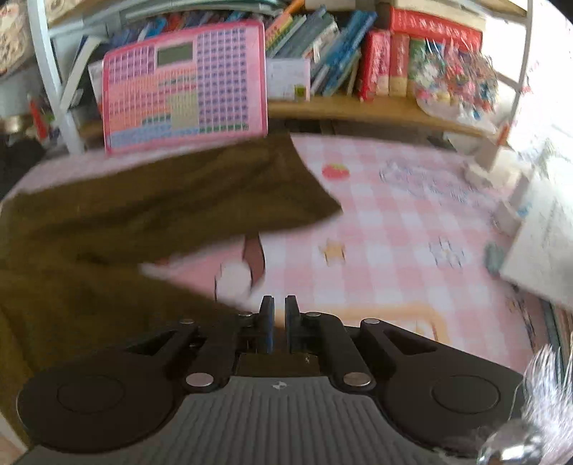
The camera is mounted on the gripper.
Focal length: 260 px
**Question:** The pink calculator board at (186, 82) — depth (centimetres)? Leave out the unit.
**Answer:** 37.7

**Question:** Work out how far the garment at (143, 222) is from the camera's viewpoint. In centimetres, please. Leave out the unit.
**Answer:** 25.7

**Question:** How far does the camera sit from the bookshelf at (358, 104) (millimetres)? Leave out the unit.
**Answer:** 429

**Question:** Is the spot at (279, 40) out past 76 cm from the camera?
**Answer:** nope

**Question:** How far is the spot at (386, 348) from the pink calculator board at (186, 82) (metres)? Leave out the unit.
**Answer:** 0.465

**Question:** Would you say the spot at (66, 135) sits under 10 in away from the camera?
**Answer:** nope

